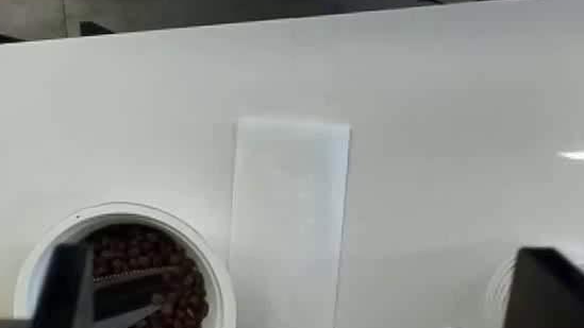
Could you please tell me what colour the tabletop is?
The tabletop is white.
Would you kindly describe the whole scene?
A white table holds a round white container of small reddish-brown pieces at the lower left and a flat white rectangular sheet, perhaps a napkin, near the middle. Dark gripper fingers show at the lower left and lower right, and part of a round white object with a ridged edge is visible behind the right one. A grey floor can be seen beyond the table's far edge.
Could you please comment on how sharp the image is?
The image is somewhat soft and low in detail, with the gripper fingers looking especially blurry.
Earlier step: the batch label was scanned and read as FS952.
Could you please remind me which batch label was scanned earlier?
Batch label FS952
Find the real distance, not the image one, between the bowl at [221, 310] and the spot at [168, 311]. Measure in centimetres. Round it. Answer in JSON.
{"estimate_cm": 5}
